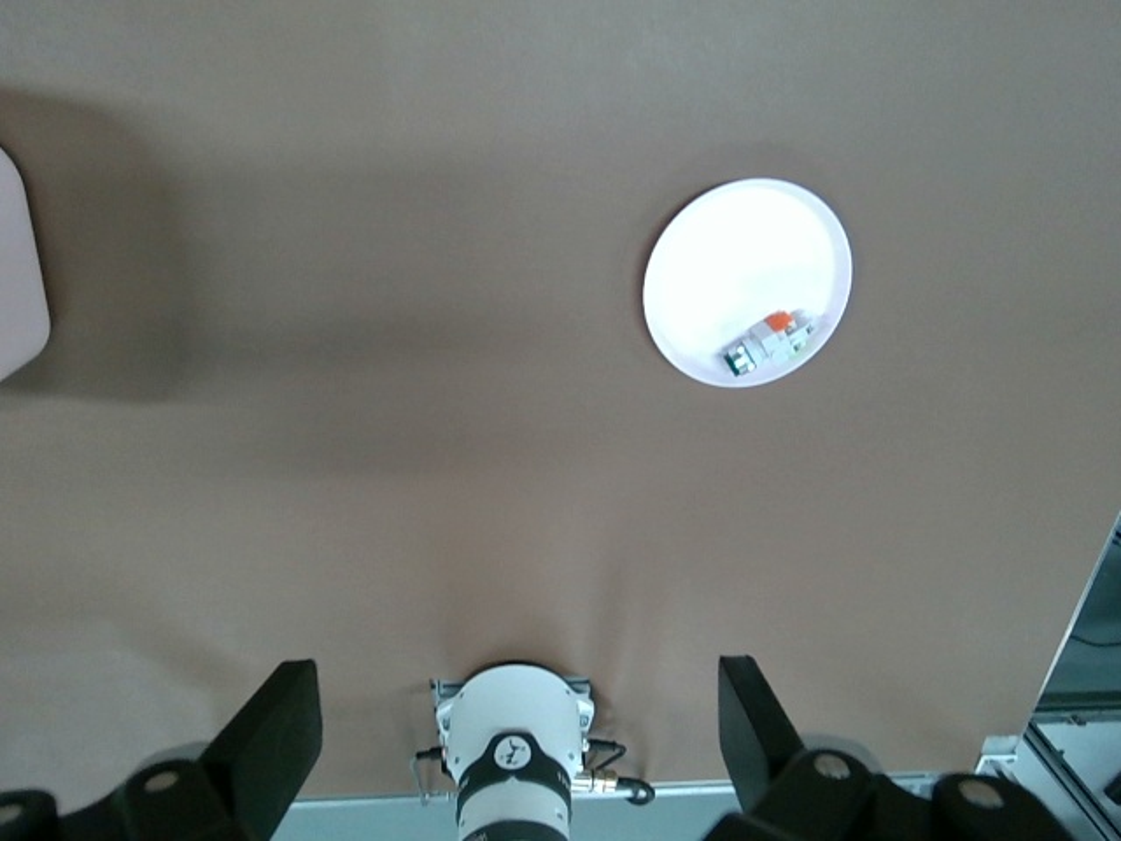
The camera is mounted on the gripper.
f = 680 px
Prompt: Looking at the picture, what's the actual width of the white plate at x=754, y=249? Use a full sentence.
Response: The white plate at x=754, y=249 is approximately 18.4 cm in width.

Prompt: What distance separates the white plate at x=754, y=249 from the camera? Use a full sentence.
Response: Looking through the camera, the white plate at x=754, y=249 is about 59.0 cm away.

